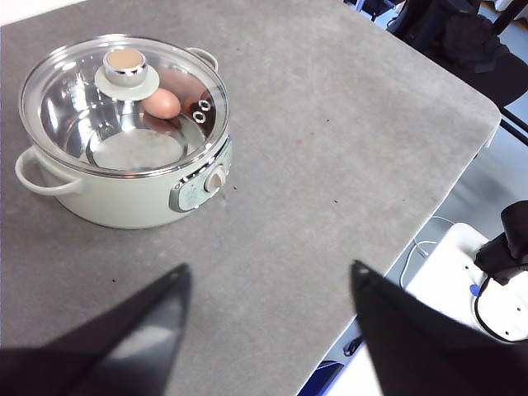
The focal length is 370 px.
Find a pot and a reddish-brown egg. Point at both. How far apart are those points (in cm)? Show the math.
Pot: pixel (124, 193), depth ≈ 41.9 cm
Reddish-brown egg: pixel (161, 103), depth ≈ 52.8 cm
Gap across the image ≈ 12.8 cm
Depth gap = 52.8 − 41.9 = 10.9 cm
Straight-line distance = √(gap across the image² + depth gap²) = √(12.8² + 10.9²) = 16.8 cm
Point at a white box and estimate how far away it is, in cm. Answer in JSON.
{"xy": [473, 280], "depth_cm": 57.8}
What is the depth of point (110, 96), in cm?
42.1
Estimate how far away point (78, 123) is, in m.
0.501
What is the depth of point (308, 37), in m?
0.838
